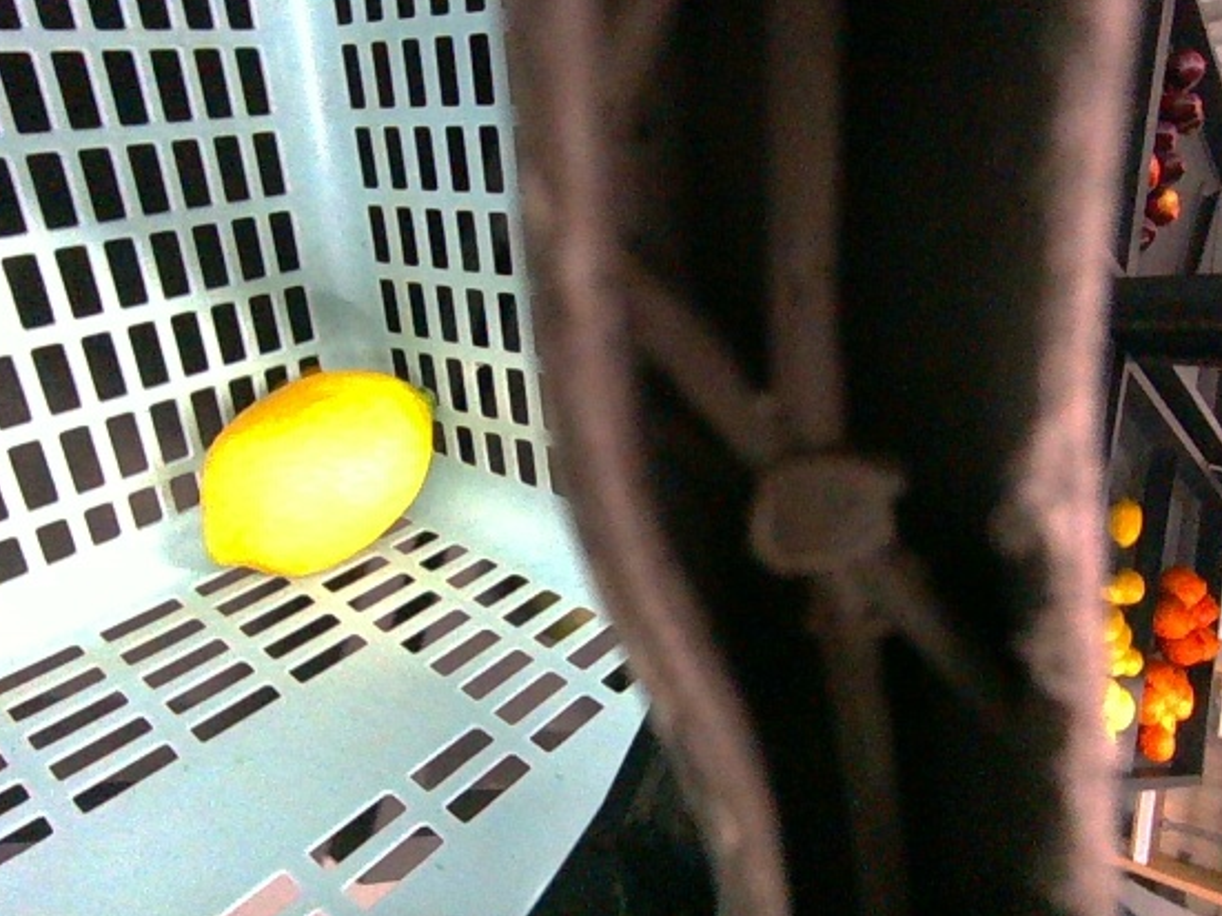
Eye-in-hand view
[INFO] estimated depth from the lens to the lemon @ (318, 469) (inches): 11.5
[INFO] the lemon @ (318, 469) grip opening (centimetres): 7.4
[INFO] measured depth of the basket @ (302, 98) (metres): 0.294
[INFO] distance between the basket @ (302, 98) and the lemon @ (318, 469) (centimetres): 12.4
